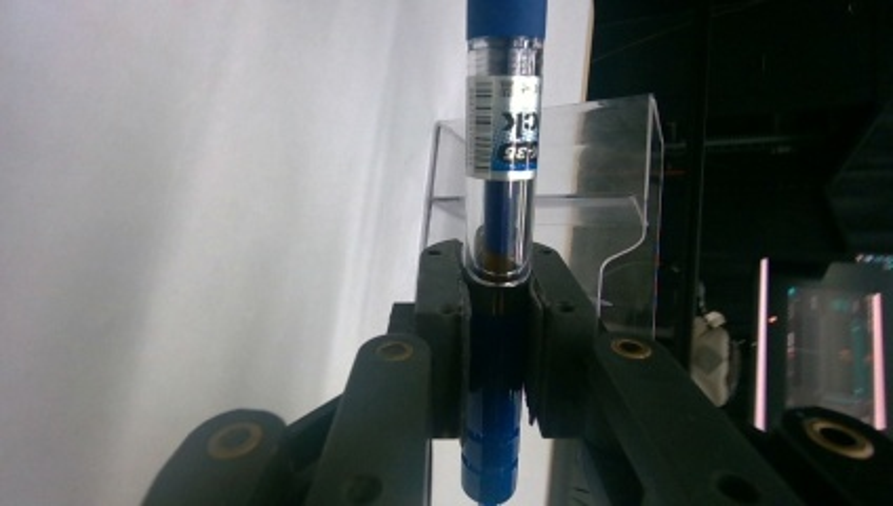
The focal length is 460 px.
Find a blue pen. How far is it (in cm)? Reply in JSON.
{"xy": [506, 22], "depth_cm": 7.2}
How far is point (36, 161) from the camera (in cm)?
9.6
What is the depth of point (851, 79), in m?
1.736
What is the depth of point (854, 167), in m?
2.045
